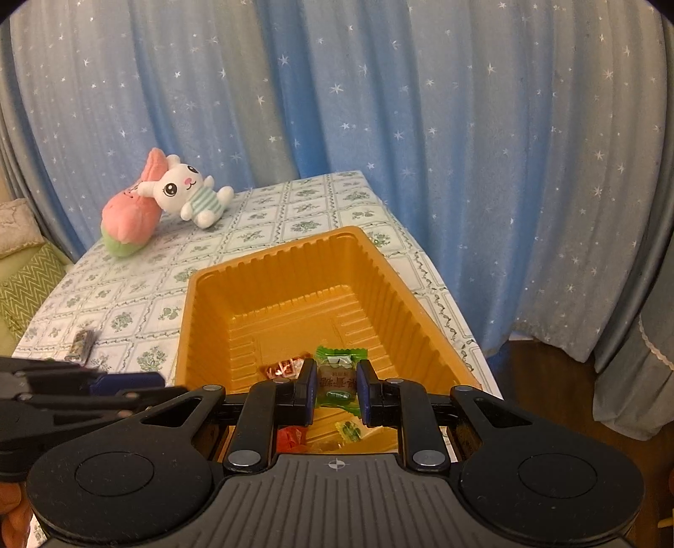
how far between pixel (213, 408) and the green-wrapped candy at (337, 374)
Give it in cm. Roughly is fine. 6cm
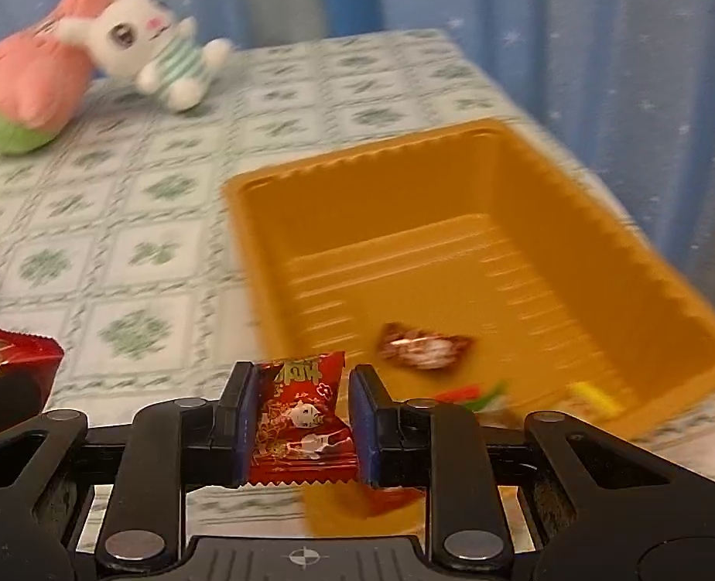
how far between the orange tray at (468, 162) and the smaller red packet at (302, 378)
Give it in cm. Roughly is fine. 31cm
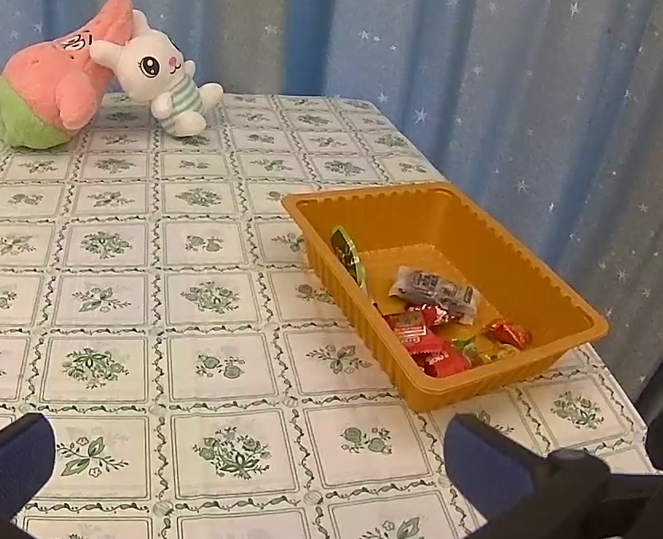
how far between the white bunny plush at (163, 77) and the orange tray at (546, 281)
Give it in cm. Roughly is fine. 53cm
